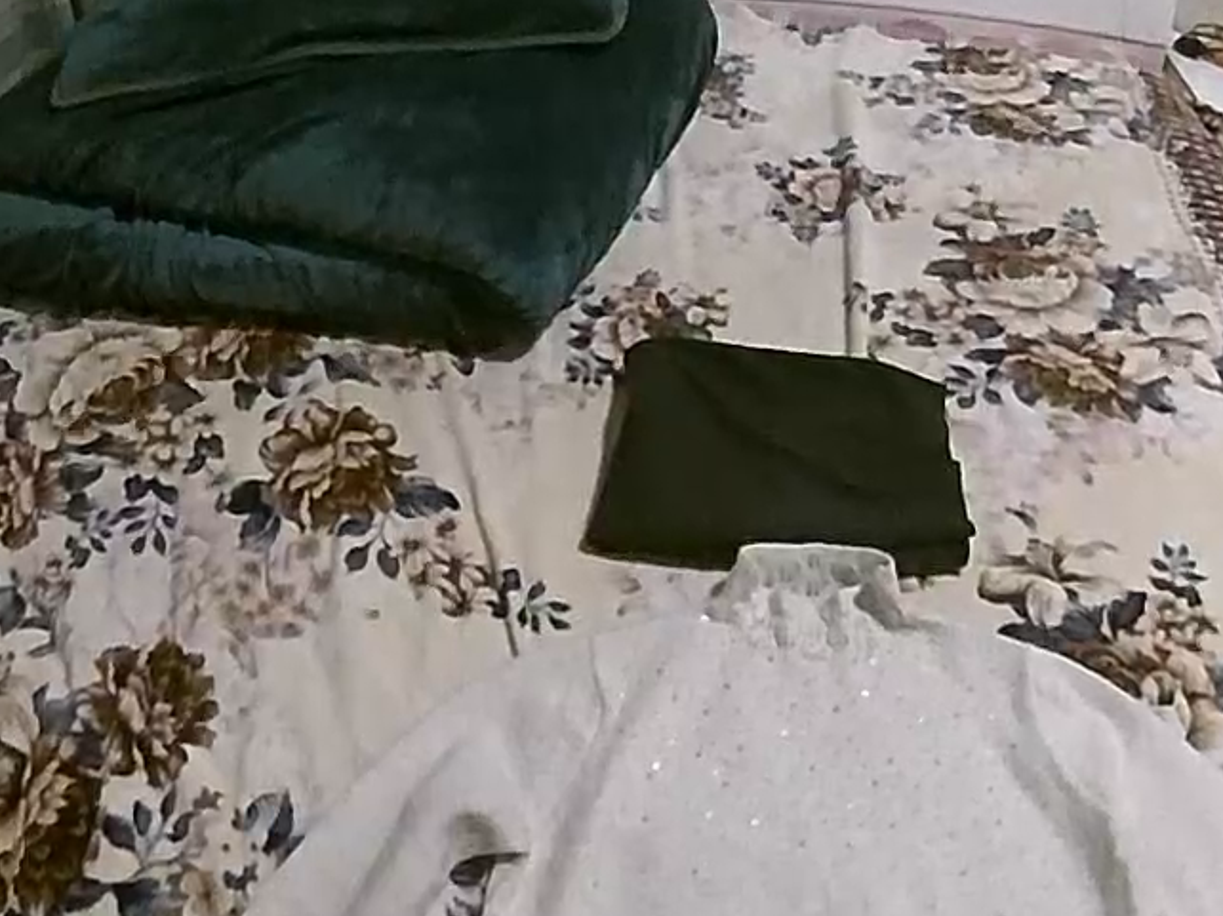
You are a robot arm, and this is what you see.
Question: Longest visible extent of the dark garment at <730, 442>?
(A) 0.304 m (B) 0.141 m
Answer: A

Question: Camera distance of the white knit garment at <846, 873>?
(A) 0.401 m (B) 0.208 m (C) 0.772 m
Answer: C

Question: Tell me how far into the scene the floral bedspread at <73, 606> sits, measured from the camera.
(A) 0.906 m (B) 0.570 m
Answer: A

